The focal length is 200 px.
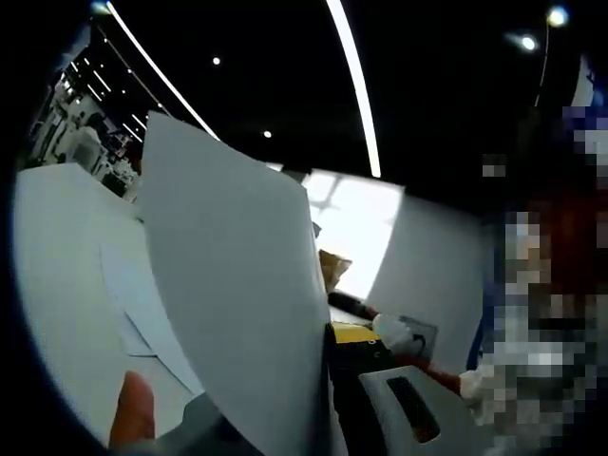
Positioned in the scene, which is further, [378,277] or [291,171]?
[291,171]

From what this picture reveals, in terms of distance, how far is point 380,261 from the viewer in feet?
8.036

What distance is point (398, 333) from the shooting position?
0.870ft

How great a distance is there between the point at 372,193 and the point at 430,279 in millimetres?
1564

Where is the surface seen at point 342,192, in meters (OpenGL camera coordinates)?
(0.385, 0.601, -3.201)

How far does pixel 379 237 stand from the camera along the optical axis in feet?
8.596

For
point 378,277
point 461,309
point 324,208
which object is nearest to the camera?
point 461,309

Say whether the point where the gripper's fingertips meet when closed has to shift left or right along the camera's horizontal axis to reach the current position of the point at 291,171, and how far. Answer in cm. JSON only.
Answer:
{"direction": "left", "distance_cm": 54.1}

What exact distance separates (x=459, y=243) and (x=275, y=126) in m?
3.301

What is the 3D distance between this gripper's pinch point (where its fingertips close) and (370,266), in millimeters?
2477

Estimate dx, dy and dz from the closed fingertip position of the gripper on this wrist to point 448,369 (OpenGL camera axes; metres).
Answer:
(1.416, -1.465, -1.300)

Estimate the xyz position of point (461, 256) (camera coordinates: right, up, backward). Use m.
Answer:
(1.775, -0.331, -2.024)

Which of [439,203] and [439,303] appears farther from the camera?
[439,203]

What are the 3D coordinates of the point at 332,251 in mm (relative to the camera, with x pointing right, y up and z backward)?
(198, -303, -2777)

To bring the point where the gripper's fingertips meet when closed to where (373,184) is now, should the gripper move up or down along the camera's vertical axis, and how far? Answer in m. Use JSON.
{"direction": "up", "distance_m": 0.763}

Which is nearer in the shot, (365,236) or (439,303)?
(439,303)

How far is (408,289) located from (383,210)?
3.908 ft

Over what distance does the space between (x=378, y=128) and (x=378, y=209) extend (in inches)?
45.54

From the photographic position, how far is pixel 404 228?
8.335 feet

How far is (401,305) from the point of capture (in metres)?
2.076

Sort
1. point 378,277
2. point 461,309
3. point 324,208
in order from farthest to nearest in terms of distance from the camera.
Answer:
point 324,208
point 378,277
point 461,309

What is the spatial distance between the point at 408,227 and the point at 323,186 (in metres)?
1.585

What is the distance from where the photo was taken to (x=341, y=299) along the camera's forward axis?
1.726 meters

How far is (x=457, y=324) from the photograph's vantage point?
1.657m

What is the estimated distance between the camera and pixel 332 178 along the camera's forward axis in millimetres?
3410

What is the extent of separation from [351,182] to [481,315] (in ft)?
9.089

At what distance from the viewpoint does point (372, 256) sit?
2526 millimetres
